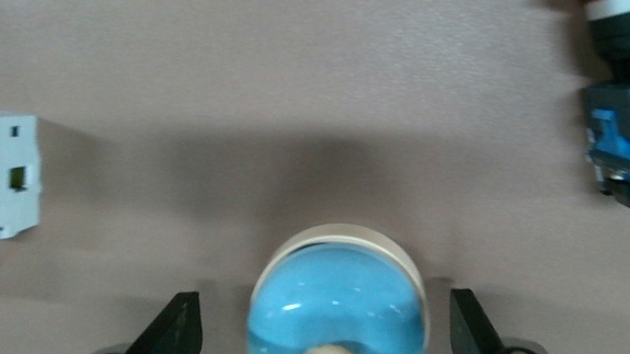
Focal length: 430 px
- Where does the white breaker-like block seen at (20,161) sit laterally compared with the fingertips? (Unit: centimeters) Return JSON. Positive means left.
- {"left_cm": 10.9}
